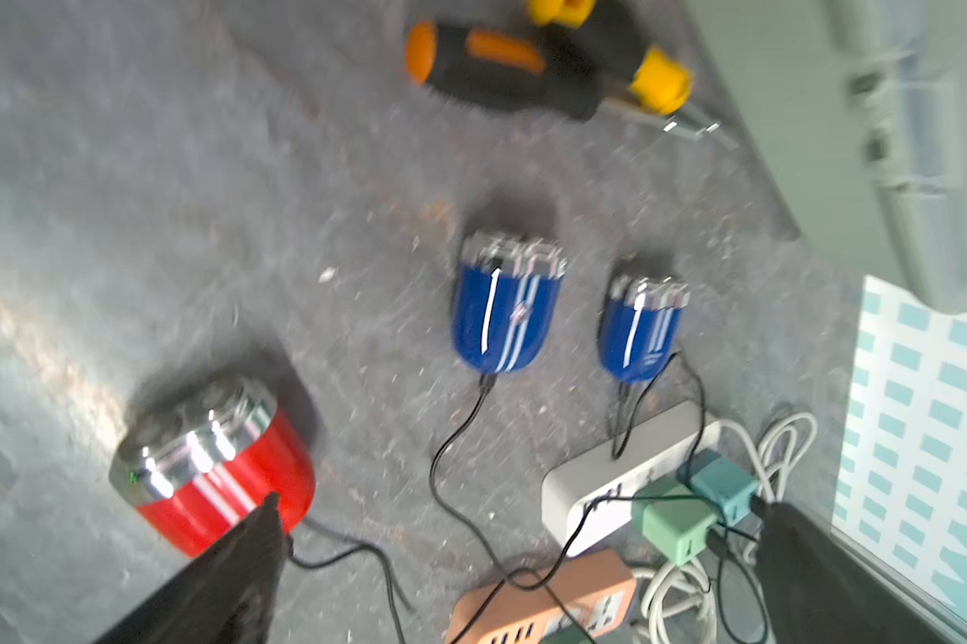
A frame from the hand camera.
how far is the white power strip at pixel (595,475) away from the gripper tips
Give it in centimetres.
roughly 25.8 cm
Would a 39 cm advance of the TCP along its approach vector fall short of the orange power strip at pixel (595,583)? Reply YES or NO.
NO
Looking through the wrist camera, do I go up or down to face the orange power strip at pixel (595,583) head-on?
down
quick check: the orange power strip at pixel (595,583) left or right of the tool tip
right
